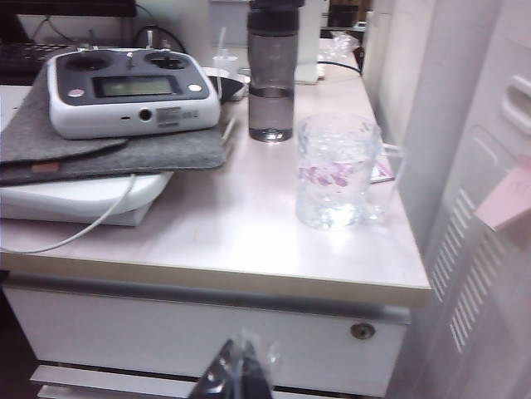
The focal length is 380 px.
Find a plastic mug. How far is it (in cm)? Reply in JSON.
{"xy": [336, 170], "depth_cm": 33.4}
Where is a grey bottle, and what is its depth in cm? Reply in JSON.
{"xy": [271, 70], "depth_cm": 51.5}
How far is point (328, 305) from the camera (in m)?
0.369
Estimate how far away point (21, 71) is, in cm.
58.6
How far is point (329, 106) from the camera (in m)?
0.708
